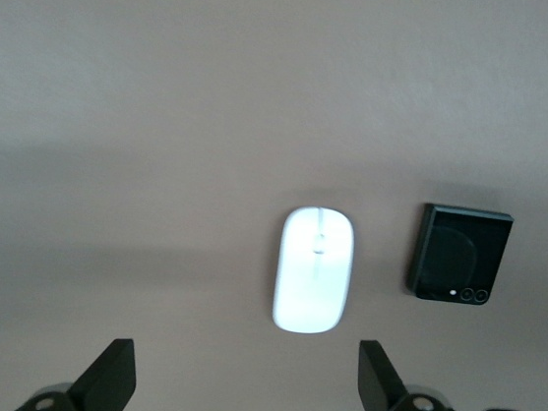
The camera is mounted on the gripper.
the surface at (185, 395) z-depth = 343 millimeters.
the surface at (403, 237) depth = 327 millimeters.
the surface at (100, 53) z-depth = 282 millimeters.
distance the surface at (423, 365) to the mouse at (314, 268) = 156 millimeters.
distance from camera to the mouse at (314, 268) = 303 millimeters.
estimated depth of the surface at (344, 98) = 301 millimeters.
